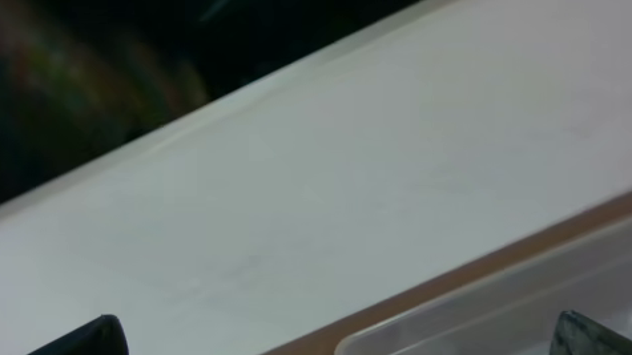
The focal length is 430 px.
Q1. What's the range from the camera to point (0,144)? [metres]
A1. About 0.640 m

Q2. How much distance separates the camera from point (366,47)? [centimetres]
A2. About 59.2 cm

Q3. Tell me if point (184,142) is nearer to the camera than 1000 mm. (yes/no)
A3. Yes

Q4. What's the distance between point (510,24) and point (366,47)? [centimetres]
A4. About 19.9 cm

